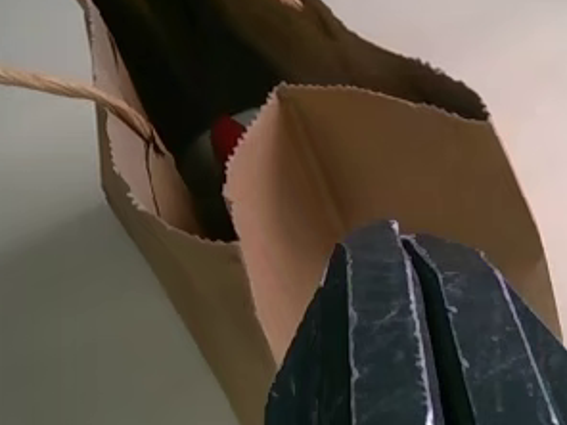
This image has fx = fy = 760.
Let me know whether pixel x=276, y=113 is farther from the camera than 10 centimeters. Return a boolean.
True
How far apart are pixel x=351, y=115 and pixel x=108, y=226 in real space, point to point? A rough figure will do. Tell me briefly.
Just about 20 centimeters.
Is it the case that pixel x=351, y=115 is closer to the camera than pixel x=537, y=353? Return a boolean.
False
